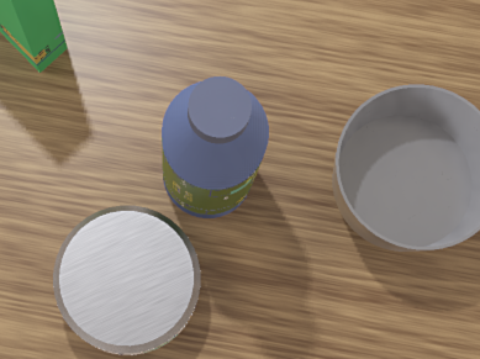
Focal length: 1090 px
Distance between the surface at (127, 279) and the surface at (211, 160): 5 inches
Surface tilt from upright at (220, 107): 90 deg
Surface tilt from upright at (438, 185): 90 deg
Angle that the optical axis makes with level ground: 78 deg
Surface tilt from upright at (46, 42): 0 deg
